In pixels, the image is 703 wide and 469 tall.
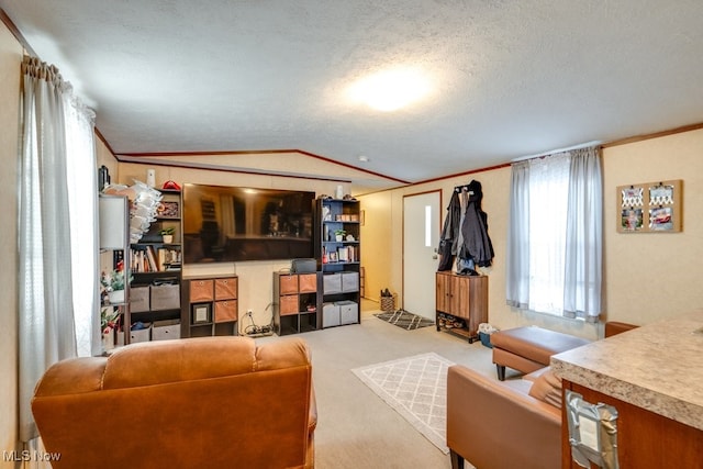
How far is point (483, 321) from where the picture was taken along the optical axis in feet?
13.8

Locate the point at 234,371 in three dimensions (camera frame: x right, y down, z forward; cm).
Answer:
(-41, 48, 114)

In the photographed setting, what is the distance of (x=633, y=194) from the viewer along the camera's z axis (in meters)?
2.92

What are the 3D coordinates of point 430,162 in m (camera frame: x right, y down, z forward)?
(1.01, -0.93, 4.16)

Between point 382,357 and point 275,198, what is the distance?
249 cm

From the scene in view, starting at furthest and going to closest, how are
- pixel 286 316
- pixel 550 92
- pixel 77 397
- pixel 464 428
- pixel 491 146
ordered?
pixel 286 316, pixel 491 146, pixel 550 92, pixel 464 428, pixel 77 397

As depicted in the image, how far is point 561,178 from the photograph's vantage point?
3418 mm

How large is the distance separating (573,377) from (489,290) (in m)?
3.70

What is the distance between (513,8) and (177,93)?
2.06m

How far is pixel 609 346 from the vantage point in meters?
0.90

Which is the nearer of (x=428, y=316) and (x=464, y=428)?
(x=464, y=428)

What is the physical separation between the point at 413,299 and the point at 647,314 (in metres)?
3.08

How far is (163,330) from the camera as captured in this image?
11.9 ft

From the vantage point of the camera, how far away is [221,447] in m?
1.18

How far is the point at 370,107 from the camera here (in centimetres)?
261

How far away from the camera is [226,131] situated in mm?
3129

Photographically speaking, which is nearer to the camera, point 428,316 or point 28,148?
point 28,148

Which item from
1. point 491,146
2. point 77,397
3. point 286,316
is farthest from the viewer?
point 286,316

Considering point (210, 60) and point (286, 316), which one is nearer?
point (210, 60)

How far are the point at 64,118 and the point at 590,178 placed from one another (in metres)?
4.11

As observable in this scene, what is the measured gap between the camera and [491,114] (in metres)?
2.60

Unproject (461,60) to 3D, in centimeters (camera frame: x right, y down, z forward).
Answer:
(64, -100, 186)

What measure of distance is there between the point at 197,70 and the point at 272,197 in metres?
2.58
